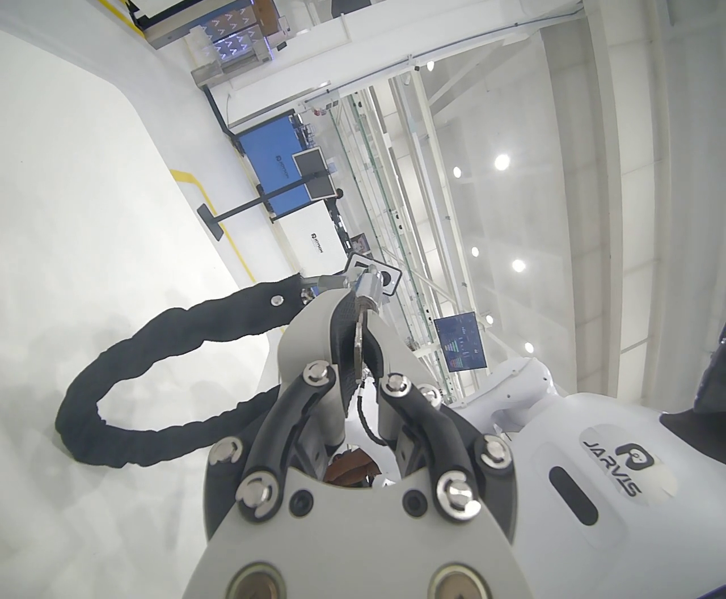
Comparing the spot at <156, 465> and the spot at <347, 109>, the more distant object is the spot at <347, 109>.
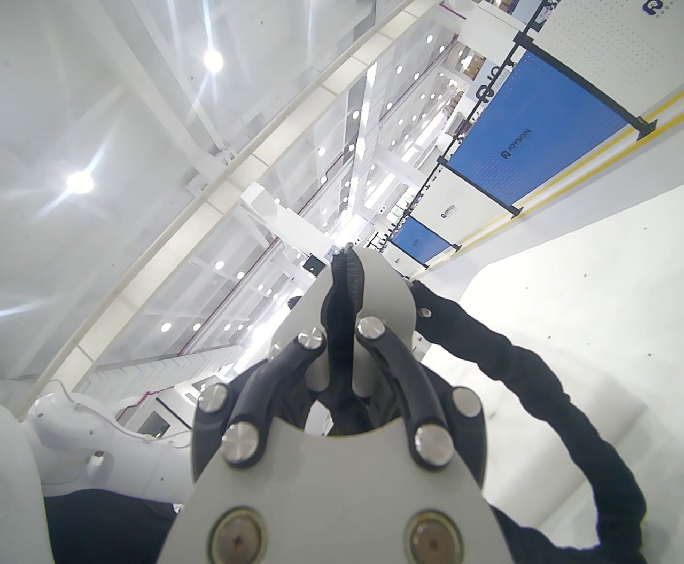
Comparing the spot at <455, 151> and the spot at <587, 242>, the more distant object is the spot at <455, 151>.
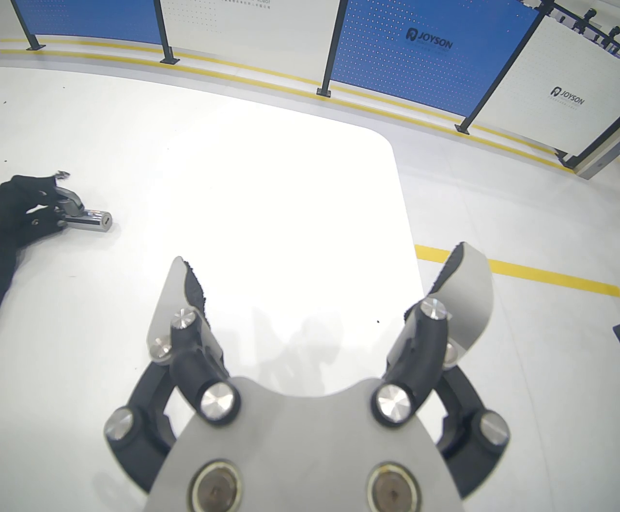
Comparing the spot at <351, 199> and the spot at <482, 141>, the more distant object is the spot at <482, 141>.
